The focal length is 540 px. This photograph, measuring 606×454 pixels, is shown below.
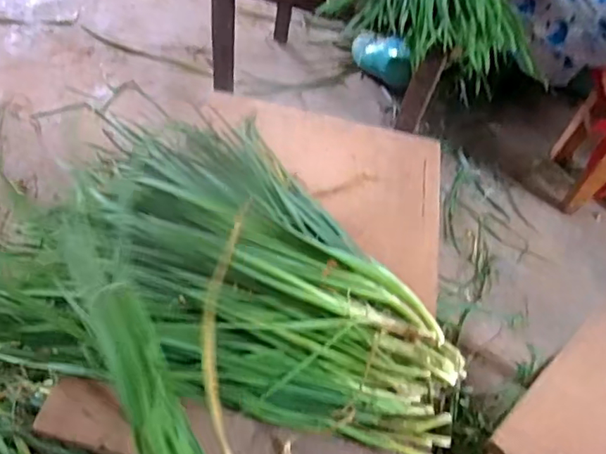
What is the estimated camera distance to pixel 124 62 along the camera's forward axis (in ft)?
4.84

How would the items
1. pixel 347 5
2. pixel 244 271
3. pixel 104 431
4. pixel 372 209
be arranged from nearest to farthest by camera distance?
pixel 104 431 < pixel 244 271 < pixel 372 209 < pixel 347 5

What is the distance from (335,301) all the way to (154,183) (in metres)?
0.27

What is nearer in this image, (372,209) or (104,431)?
(104,431)

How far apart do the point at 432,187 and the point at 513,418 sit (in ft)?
1.12

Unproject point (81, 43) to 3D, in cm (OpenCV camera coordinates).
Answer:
(-63.1, -51.8, 150.1)

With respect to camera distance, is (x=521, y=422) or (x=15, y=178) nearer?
(x=521, y=422)

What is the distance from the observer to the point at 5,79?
132.8 cm

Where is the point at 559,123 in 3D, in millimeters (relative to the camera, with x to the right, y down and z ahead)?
(664, -269, 1505)

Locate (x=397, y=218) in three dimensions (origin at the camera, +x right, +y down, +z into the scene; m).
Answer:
(0.117, -0.009, 0.700)

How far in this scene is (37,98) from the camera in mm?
1308

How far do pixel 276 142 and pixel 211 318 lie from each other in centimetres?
35.4

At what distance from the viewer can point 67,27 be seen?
60.72 inches

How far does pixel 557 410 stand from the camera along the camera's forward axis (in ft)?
1.61

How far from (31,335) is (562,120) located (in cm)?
142.6

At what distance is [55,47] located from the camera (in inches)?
58.04

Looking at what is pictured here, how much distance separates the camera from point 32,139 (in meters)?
1.20

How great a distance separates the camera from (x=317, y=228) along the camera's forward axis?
23.90 inches

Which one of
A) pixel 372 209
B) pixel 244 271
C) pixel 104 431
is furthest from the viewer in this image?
pixel 372 209

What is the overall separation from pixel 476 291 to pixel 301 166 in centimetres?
54.8

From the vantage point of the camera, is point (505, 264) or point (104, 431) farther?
point (505, 264)

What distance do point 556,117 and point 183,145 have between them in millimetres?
1170

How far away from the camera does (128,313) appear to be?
0.40 meters
